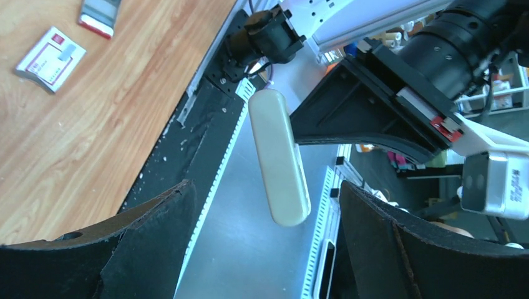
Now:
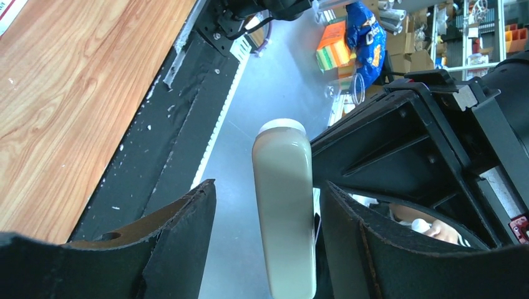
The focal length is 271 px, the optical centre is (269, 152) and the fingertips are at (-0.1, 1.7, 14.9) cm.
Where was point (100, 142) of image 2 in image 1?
[124, 171]
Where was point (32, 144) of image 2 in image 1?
[71, 173]
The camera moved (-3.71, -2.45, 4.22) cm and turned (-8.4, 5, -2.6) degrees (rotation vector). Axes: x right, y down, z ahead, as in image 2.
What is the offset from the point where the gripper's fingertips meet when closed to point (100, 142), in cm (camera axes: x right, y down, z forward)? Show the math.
In image 1: (124, 171)
Lens distortion: small
With the camera's turn undone = (124, 171) rotated by (8.4, -5, 2.6) degrees = (92, 124)
Parallax in y = 124 - 142 = -18 px
Pixels from centre = 124 - 152 = -28 px
Depth = (focal length * move down - pixels from centre * move ahead) / parallax = (271 * (-2.45) - (-28) * 4.22) / (-18) = (-663.95 - (-118.16)) / (-18) = -545.79 / (-18) = 30.3 cm
Right of the camera: about -19.1 cm
Down from the camera: about -1.0 cm
From the fingertips = (right, down, depth) - fingertips = (-19.1, -1.0, 30.3) - (-0.1, 1.7, 14.9) = (-19.0, -2.7, 15.4) cm
If I closed now, would that point be between the fingertips? no
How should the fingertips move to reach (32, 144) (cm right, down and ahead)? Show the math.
In image 1: (71, 173)
Lens distortion: small
With the camera's turn undone = (71, 173) rotated by (8.4, -5, 2.6) degrees = (32, 123)
Parallax in y = 123 - 144 = -21 px
Pixels from centre = 123 - 152 = -29 px
Depth = (focal length * move down - pixels from centre * move ahead) / parallax = (271 * (-2.45) - (-29) * 4.22) / (-21) = (-663.95 - (-122.38)) / (-21) = -541.57 / (-21) = 25.8 cm
Right of the camera: about -23.0 cm
Down from the camera: about -0.7 cm
From the fingertips = (right, down, depth) - fingertips = (-23.0, -0.7, 25.8) - (-0.1, 1.7, 14.9) = (-22.9, -2.4, 10.9) cm
If I closed now, would that point be between the fingertips? no
